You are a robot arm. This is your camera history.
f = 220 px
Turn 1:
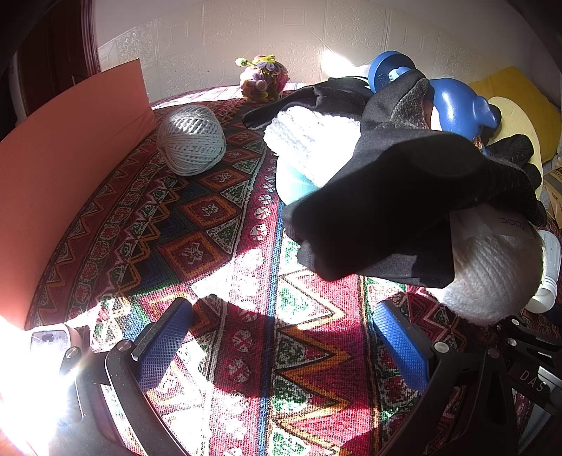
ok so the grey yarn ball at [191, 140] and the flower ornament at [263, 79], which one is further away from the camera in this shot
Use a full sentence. In terms of distance to the camera, between the grey yarn ball at [191, 140] and the flower ornament at [263, 79] the larger belongs to the flower ornament.
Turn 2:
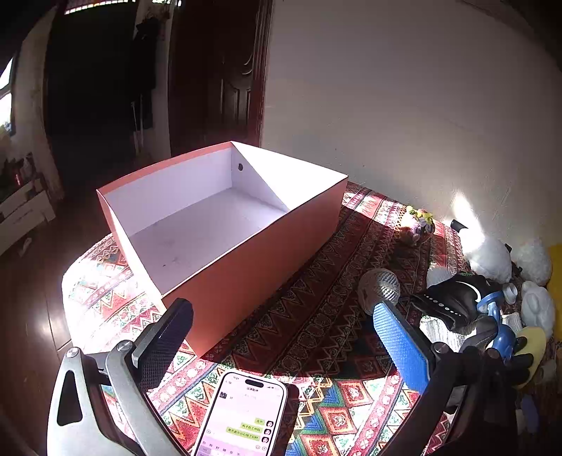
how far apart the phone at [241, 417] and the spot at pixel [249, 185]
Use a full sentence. Measured point to point, the phone at [241, 417] and the spot at pixel [249, 185] are 46.0 centimeters apart.
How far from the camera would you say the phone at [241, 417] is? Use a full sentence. In camera coordinates, the phone at [241, 417] has a depth of 15.6 centimeters.
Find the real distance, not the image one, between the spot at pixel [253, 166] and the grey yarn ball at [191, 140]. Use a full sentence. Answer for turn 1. The spot at pixel [253, 166] and the grey yarn ball at [191, 140] are 6.7 centimeters apart.
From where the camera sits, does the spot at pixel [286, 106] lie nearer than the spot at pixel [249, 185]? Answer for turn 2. No
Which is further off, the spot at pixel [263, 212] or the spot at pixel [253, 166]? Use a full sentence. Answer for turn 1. Of the pair the spot at pixel [263, 212] and the spot at pixel [253, 166], the one farther out is the spot at pixel [253, 166].
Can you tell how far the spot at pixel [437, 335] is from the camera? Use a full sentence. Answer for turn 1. In camera coordinates, the spot at pixel [437, 335] has a depth of 10.3 centimeters.
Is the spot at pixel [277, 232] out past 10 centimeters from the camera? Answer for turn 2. Yes
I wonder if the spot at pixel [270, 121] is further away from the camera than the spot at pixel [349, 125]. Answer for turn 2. Yes
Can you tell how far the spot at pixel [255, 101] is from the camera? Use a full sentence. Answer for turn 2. The scene depth at the spot at pixel [255, 101] is 82.2 centimeters.
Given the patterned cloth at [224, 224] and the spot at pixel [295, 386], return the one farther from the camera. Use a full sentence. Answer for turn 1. Of the two, the patterned cloth at [224, 224] and the spot at pixel [295, 386], the farther is the patterned cloth at [224, 224].
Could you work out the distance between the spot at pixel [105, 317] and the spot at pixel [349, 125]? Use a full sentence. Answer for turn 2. As the crow flies, the spot at pixel [105, 317] to the spot at pixel [349, 125] is 82.2 centimeters.
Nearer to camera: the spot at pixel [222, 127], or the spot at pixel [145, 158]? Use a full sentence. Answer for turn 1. Of the spot at pixel [222, 127] and the spot at pixel [145, 158], the shallower in depth is the spot at pixel [145, 158].
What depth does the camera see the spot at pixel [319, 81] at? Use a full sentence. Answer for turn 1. Relative to the camera, the spot at pixel [319, 81] sits at a depth of 53.9 centimeters.
